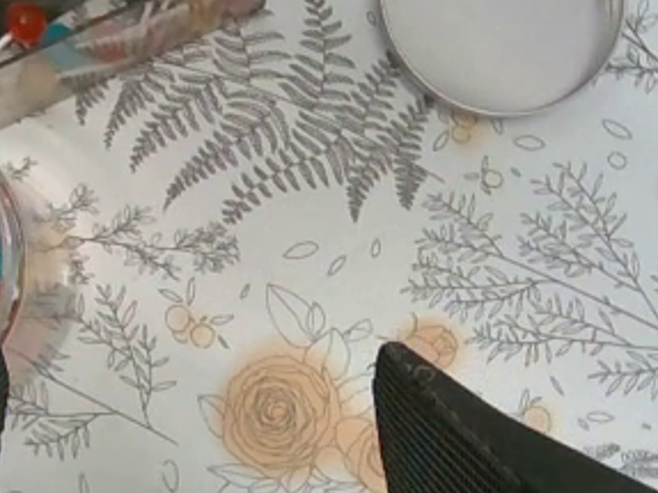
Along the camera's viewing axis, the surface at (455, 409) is 0.115 m out.
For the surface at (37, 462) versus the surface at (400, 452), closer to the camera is the surface at (400, 452).
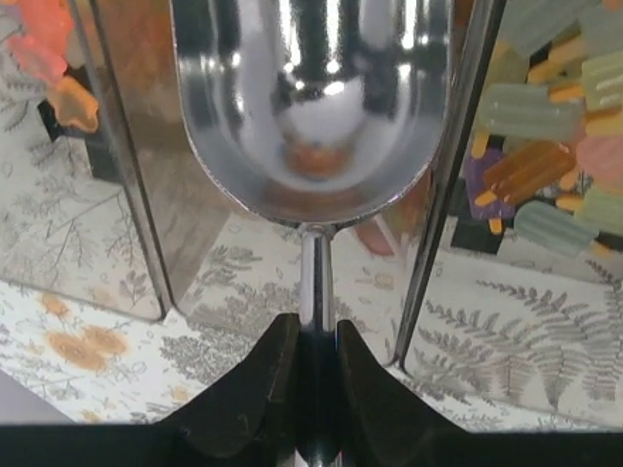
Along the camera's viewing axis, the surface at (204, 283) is 0.282 m out.
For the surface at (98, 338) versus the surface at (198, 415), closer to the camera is the surface at (198, 415).
